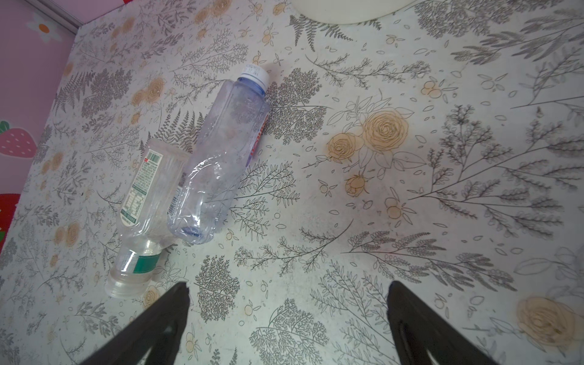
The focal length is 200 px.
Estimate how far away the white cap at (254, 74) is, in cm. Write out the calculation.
Actual size ~ 2.9 cm
Endpoints: (244, 68), (268, 83)
Apparent size = sqrt((268 - 244)**2 + (83 - 68)**2) = 28 px
Distance from the camera = focal length * actual size / apparent size = 200 * 2.9 / 28 = 20.7 cm
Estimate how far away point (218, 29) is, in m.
0.320
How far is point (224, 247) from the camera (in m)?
0.230
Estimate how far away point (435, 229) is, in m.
0.162
